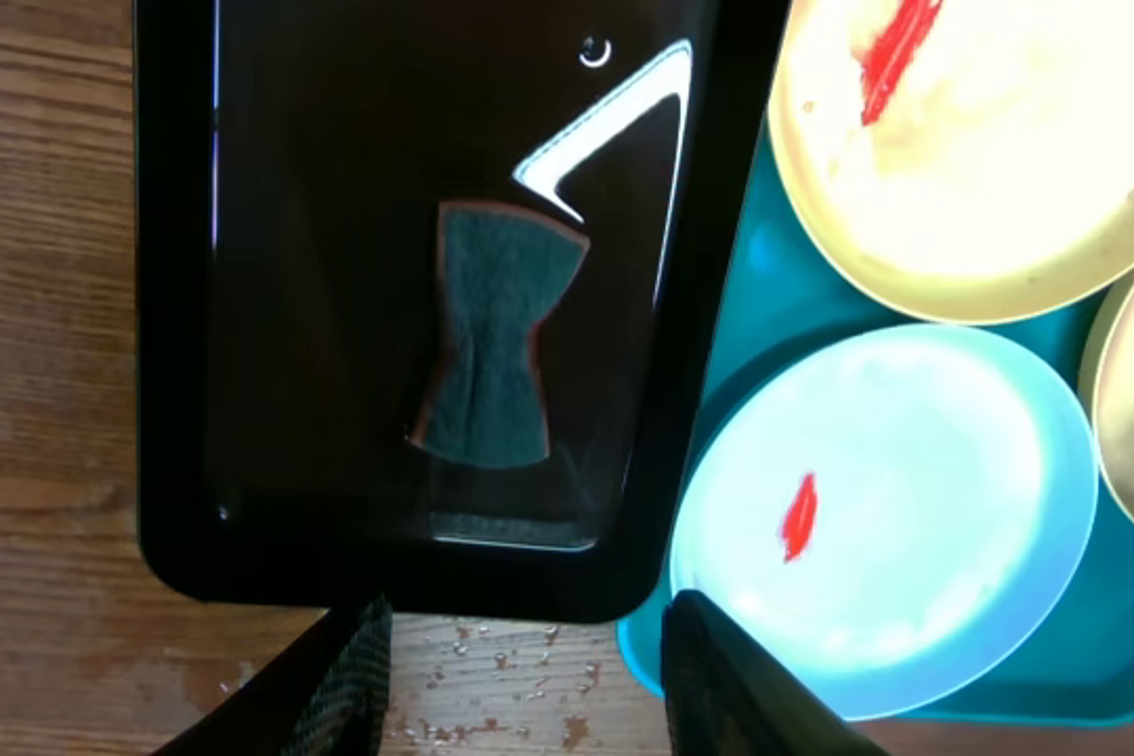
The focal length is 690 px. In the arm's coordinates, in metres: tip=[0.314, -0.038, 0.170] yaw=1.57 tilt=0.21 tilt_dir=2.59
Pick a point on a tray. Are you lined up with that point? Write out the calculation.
Tray: at (1103, 664)
Going straight down, the gripper lands at: (480, 358)
Error right in the image ≈ 0.317 m
Error up in the image ≈ -0.174 m
Image right, in the arm's axes = (cos(yaw), sin(yaw)) = (cos(1.57), sin(1.57)) = (0.001, 1.000)
Image up, in the arm's axes = (-sin(yaw), cos(yaw)) = (-1.000, 0.001)
Move = error right × image right + error up × image up = 0.317 × (0.001, 1.000) + (-0.174) × (-1.000, 0.001) = (0.174, 0.317) m
New position = tip + move = (0.314, -0.038) + (0.174, 0.317) = (0.488, 0.279) m
Distance to move = √(0.174² + 0.317²) = 0.362 m
Lined up (within 0.02 m)? 0.362 ≥ 0.02, so no
